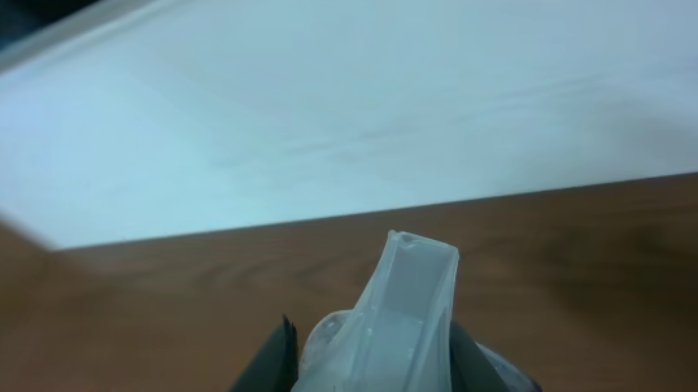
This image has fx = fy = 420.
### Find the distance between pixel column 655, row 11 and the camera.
About 328 mm.

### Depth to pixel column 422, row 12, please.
About 376 mm.

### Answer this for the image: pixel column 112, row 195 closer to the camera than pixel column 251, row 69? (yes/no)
No.

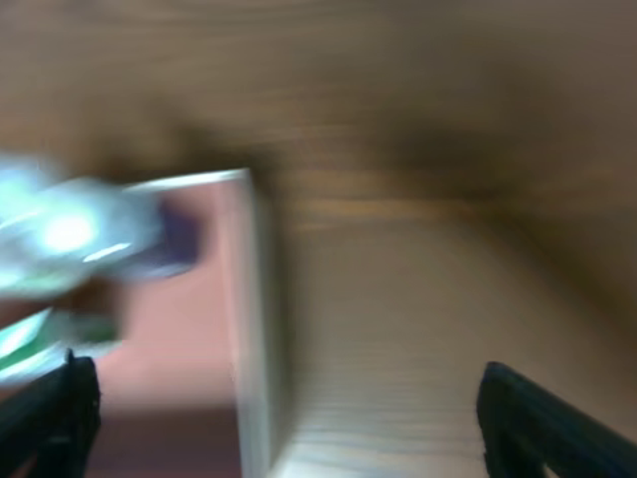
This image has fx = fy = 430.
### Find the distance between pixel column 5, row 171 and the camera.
About 198 mm.

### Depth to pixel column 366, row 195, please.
About 347 mm.

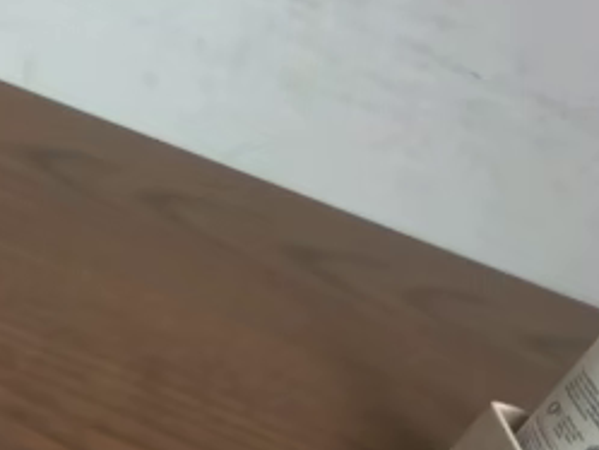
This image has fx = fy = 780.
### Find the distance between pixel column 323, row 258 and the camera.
About 584 mm.

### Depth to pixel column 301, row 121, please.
About 630 mm.

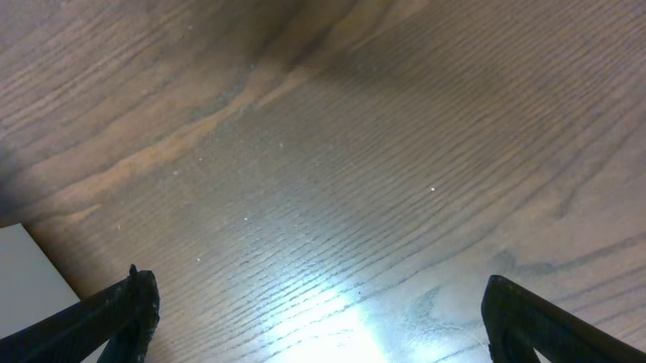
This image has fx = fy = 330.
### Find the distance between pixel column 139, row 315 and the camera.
About 86 mm.

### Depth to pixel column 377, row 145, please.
About 236 mm.

